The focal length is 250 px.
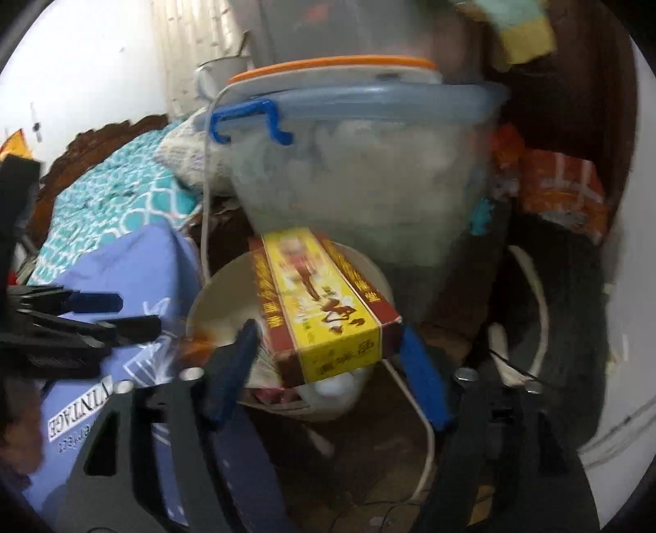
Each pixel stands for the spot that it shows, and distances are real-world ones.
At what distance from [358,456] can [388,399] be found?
0.093 metres

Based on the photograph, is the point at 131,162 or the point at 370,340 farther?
the point at 131,162

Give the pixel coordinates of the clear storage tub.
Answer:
(361, 172)

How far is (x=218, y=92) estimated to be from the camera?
29.4cm

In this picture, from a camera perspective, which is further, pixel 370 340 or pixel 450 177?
pixel 450 177

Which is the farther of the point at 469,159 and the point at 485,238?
the point at 485,238

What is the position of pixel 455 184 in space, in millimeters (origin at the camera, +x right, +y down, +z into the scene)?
(121, -76, 210)

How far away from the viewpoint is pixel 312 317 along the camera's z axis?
111 mm

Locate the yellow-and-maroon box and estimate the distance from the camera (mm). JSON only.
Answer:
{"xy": [324, 312], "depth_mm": 115}

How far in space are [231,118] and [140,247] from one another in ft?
1.010

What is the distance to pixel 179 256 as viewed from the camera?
0.367 metres

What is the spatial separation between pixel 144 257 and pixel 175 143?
0.286 m

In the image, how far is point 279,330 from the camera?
10.5cm

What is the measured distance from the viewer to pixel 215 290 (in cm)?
28.0

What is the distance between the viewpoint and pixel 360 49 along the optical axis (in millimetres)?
197

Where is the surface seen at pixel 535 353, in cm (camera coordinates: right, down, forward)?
(35.6, 15.1, 30.3)

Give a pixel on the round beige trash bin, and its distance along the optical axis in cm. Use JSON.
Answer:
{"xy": [213, 295], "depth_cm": 27.8}

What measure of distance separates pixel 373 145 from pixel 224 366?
7.83 inches

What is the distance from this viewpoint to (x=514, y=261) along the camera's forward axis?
17.72 inches

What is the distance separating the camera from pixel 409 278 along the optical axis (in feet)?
0.997
